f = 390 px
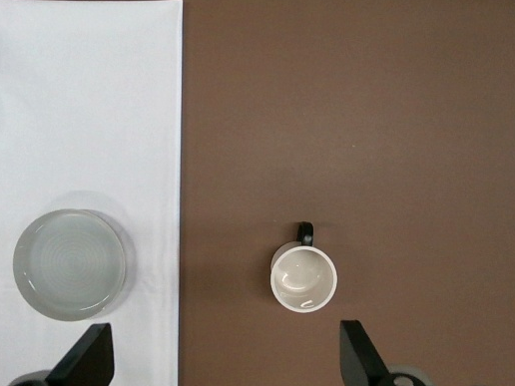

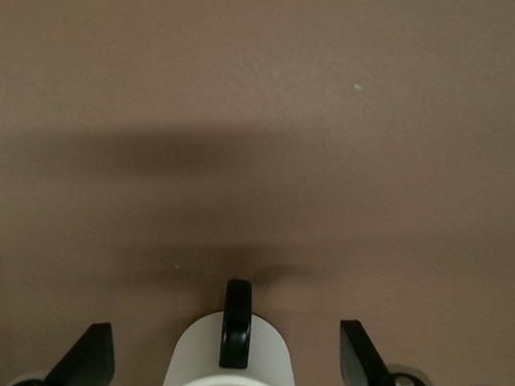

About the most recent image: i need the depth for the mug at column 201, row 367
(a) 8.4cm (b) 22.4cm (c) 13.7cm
(b) 22.4cm

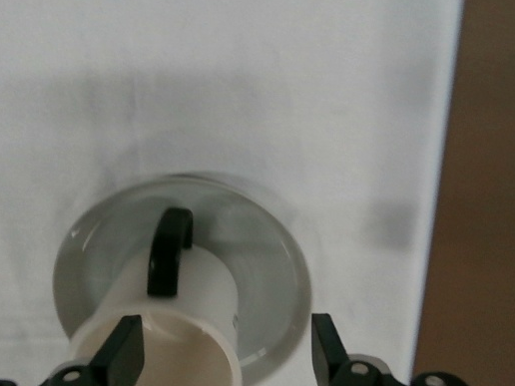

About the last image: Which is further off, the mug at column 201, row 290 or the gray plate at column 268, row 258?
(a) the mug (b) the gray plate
(b) the gray plate

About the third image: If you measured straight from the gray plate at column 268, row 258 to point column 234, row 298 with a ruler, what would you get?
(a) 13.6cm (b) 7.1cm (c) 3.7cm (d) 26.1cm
(c) 3.7cm

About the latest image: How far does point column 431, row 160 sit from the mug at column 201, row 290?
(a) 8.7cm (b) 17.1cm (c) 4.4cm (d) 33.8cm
(b) 17.1cm

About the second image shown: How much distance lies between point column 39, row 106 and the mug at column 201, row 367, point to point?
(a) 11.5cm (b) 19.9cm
(b) 19.9cm

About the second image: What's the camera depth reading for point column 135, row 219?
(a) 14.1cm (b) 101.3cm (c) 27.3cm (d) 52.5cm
(c) 27.3cm

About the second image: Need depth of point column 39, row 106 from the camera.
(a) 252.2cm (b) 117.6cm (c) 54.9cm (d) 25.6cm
(d) 25.6cm

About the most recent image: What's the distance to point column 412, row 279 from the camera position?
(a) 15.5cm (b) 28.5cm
(b) 28.5cm

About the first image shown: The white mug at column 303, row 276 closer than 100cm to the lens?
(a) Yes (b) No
(a) Yes

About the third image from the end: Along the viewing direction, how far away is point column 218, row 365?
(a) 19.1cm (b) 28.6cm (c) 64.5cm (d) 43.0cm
(c) 64.5cm

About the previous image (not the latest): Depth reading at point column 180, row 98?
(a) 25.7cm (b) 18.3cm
(a) 25.7cm

